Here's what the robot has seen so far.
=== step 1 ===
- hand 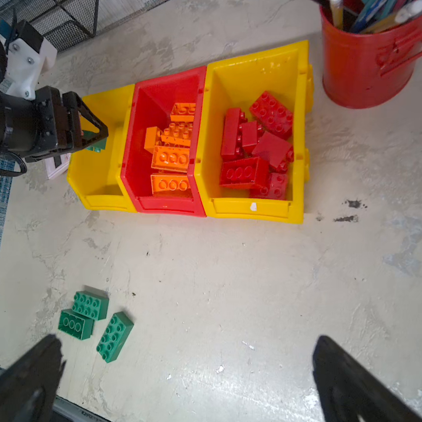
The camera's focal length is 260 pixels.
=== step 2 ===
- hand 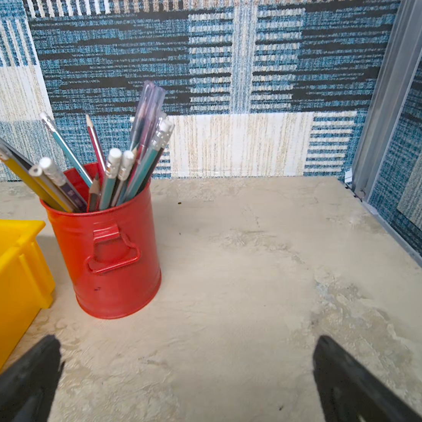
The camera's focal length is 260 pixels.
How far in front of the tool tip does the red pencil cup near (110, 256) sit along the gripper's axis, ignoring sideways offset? Approx. 0.110 meters.
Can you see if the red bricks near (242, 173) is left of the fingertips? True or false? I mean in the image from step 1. False
